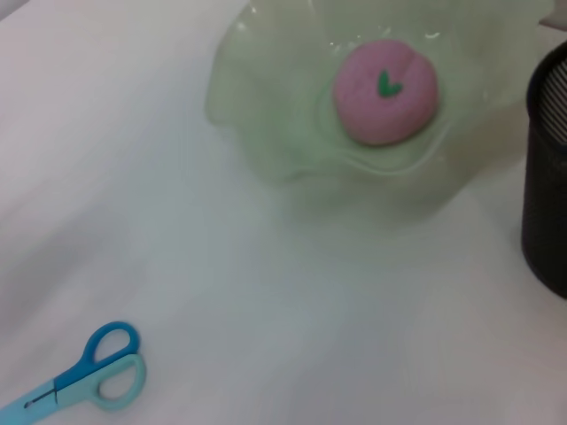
Width-wise, the peach comes in at 64 mm.
From where the picture was taken, the peach is about 328 mm away.
In camera coordinates, the pen holder has a depth of 216 mm.
The plate is at a depth of 375 mm.
The plate @ (x=266, y=115) lies at a distance from the pen holder @ (x=546, y=176) of about 206 mm.
